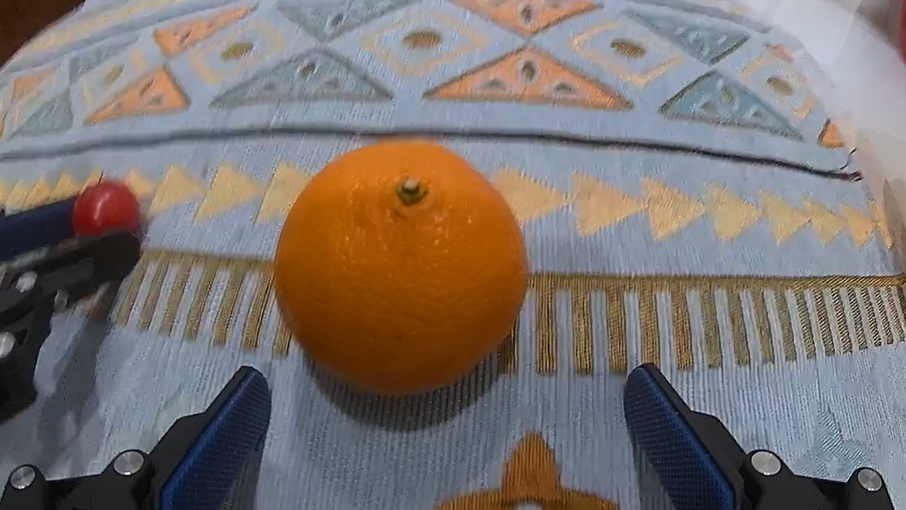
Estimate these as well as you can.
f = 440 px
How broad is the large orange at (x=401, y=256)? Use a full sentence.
The large orange at (x=401, y=256) is approximately 5.1 cm in width.

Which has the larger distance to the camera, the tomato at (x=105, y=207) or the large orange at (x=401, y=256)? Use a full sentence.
Of the tomato at (x=105, y=207) and the large orange at (x=401, y=256), the more distant from the viewpoint is the tomato.

